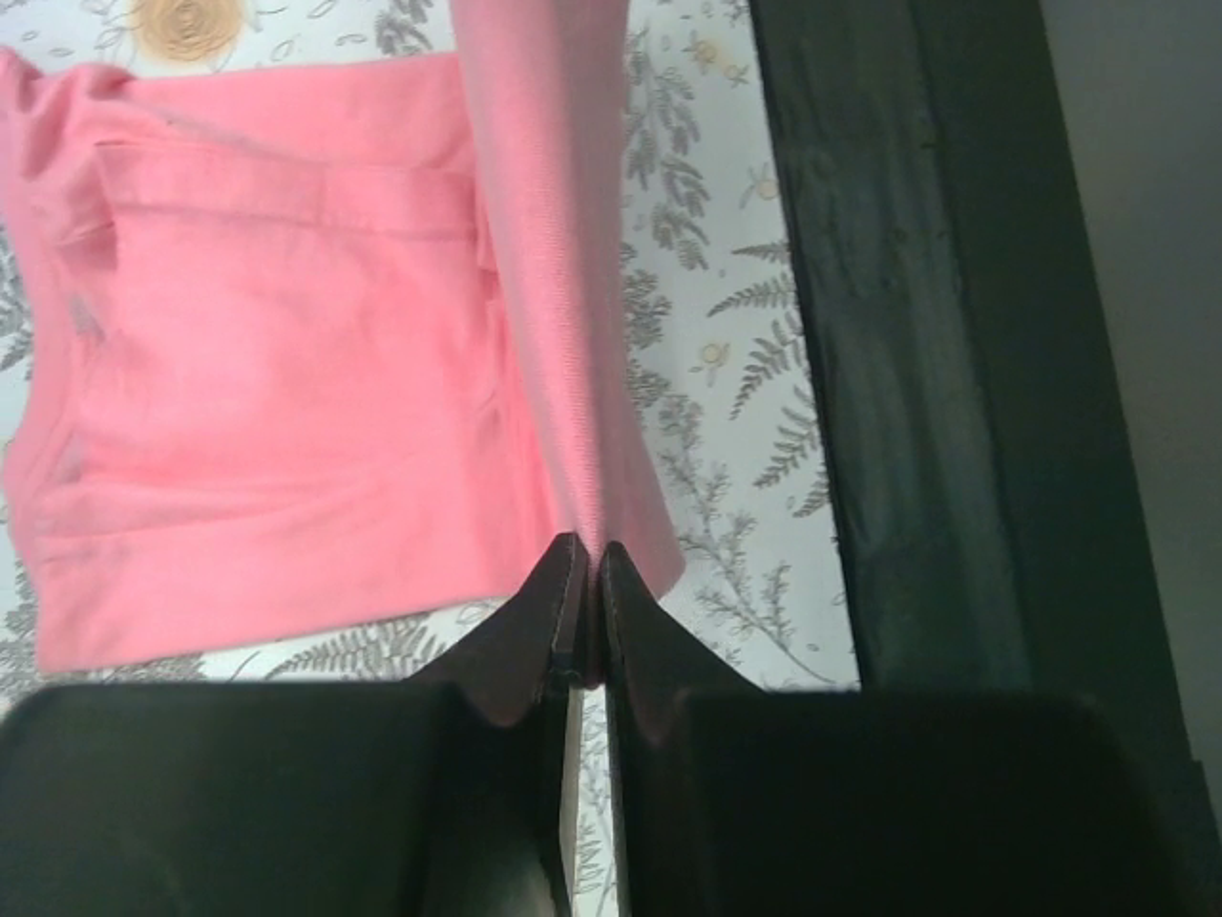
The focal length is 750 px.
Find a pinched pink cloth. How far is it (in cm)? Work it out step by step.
Position in the image: (329, 400)
Edges: (295, 69), (357, 621)
Apparent size = √((357 − 295)² + (621 − 69)²) = 555 px
Actual size ≈ 23.0 cm
Depth = focal length × actual size / apparent size = 750 × 23.0 / 555 = 31.1 cm
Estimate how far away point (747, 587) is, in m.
0.30
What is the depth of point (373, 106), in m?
0.31
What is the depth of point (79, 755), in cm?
3.2
